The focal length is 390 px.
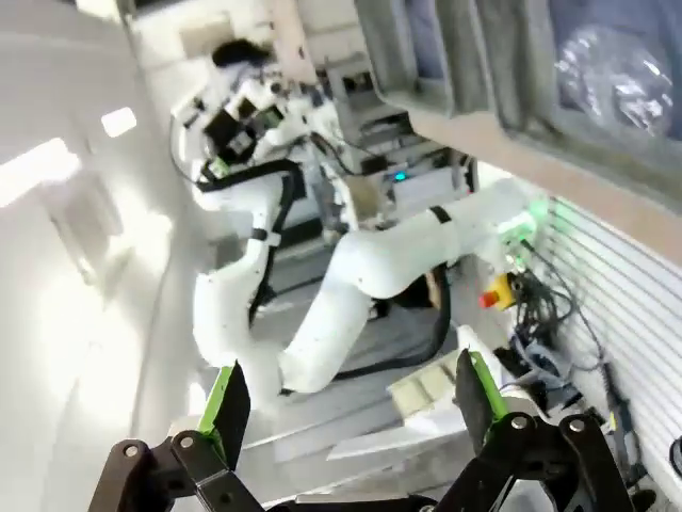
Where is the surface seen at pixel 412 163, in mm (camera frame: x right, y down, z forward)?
(531, -725, 2665)

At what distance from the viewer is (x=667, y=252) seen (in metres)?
0.29

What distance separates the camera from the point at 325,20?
9.025 feet

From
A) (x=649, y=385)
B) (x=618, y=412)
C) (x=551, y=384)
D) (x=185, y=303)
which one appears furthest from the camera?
(x=185, y=303)

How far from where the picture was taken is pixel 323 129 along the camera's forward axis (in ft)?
6.74

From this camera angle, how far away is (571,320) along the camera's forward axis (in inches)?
27.71

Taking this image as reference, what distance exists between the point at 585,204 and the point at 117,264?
308.7cm

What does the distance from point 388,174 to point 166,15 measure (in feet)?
13.22

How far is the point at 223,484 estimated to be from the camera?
79 mm

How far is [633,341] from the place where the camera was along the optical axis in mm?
524

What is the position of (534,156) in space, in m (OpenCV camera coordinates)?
(0.263, -0.147, 0.462)

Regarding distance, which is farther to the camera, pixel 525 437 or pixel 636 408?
pixel 636 408

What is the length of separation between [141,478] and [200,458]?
0.062 ft

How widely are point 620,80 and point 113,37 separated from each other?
5.25m

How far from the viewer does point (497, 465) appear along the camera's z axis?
3.11 inches

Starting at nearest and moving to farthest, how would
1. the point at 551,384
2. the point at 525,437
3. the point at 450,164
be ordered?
the point at 525,437
the point at 551,384
the point at 450,164

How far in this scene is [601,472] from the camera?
0.07 m

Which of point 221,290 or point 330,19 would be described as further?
point 330,19

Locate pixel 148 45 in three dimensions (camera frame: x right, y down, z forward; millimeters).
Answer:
(-2560, -2987, 4246)

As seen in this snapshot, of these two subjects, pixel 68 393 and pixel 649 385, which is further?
pixel 68 393

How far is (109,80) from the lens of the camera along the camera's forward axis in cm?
336.8

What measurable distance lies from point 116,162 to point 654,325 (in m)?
3.93

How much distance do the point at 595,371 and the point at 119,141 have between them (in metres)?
4.12
